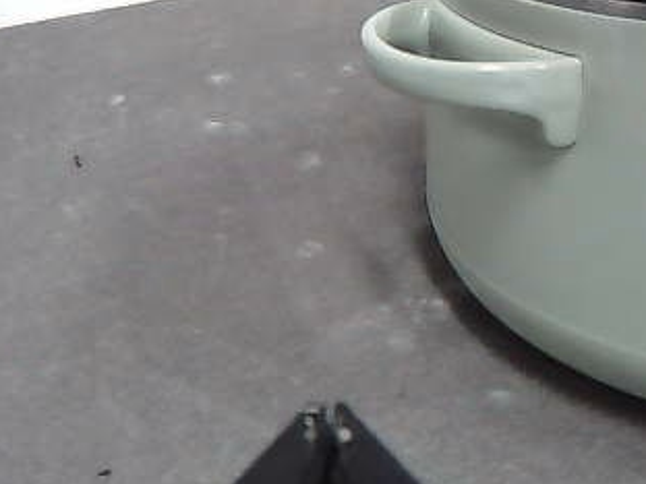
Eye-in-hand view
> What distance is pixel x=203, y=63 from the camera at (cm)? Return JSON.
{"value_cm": 62.1}
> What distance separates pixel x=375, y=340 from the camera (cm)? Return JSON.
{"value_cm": 34.7}
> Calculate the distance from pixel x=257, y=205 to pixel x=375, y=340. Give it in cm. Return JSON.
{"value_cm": 12.3}
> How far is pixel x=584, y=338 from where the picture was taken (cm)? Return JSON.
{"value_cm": 28.0}
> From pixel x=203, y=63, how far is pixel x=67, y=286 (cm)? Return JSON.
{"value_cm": 26.0}
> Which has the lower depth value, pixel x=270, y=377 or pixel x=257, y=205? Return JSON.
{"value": "pixel x=270, y=377"}
